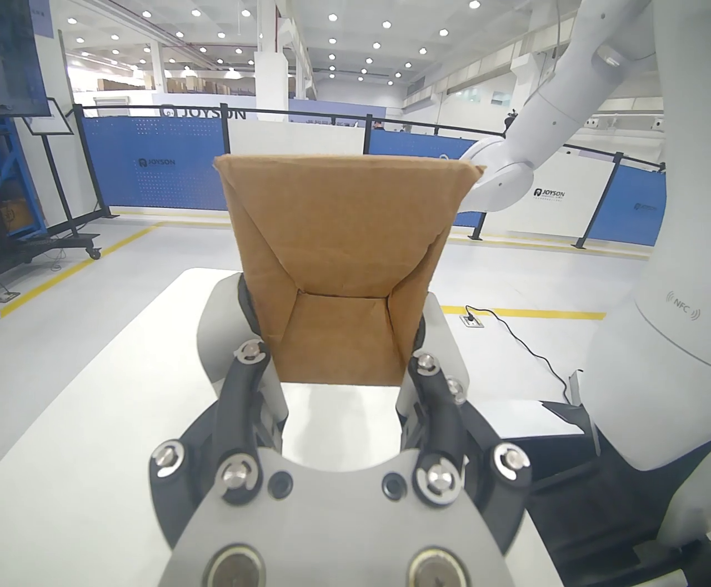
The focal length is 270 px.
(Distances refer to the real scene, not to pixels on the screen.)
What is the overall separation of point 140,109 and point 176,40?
2.603 m

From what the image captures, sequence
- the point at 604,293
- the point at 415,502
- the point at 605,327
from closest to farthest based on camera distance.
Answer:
the point at 415,502 < the point at 605,327 < the point at 604,293

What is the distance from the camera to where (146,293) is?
167.4cm

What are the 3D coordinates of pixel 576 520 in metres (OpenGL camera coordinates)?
(0.501, -0.469, -0.503)

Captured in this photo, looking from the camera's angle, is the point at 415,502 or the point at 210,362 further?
the point at 210,362

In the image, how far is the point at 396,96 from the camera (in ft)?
17.311

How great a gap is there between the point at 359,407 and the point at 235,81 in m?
5.262

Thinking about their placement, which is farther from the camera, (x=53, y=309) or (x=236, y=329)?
(x=53, y=309)

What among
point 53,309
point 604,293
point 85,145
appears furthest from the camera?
point 85,145

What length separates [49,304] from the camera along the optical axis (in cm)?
147.3

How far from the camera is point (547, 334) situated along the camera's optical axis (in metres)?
1.645

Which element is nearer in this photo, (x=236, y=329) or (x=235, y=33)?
(x=236, y=329)

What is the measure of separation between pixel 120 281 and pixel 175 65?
14.615ft

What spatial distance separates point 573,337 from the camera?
1.636 m

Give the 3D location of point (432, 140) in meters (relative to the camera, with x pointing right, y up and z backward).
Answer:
(0.978, 1.668, -2.748)

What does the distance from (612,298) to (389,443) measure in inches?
114.84

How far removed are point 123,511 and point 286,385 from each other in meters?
0.226

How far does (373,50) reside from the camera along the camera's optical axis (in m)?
4.779

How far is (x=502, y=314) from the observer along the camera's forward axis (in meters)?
1.808

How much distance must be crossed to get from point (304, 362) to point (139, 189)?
12.413 feet

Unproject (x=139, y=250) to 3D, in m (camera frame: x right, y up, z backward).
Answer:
(-1.733, 0.415, -2.229)

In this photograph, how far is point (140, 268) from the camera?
195.3 centimetres

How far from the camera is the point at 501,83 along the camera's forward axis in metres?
4.004
